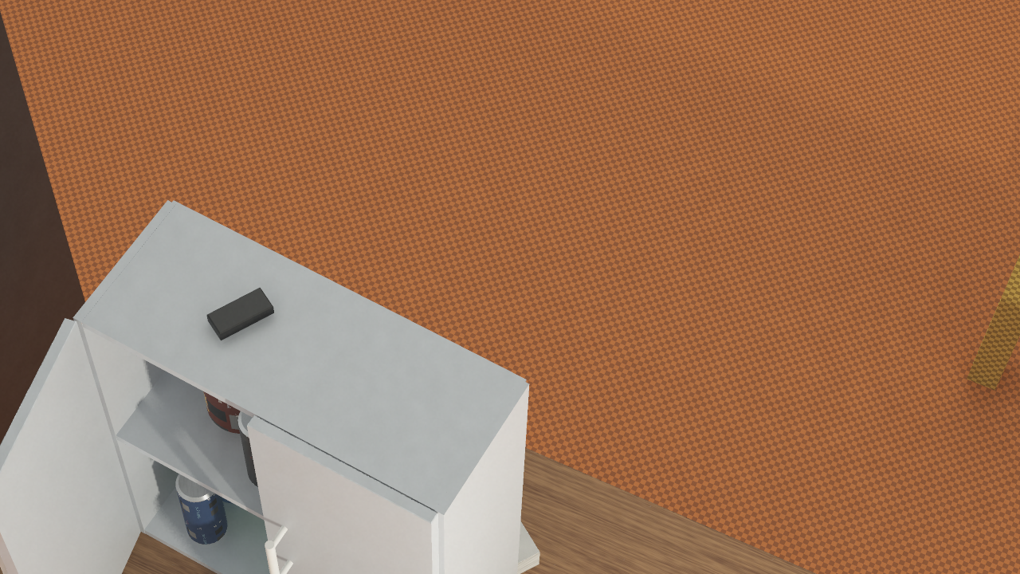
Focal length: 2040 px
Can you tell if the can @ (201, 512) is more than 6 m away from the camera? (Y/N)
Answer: N.
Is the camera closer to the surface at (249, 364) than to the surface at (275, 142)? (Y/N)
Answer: Y.
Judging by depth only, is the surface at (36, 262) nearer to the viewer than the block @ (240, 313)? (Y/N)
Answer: N.
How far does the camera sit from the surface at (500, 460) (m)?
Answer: 2.23
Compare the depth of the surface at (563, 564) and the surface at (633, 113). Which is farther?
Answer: surface at (633, 113)
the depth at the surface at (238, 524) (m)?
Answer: 2.67
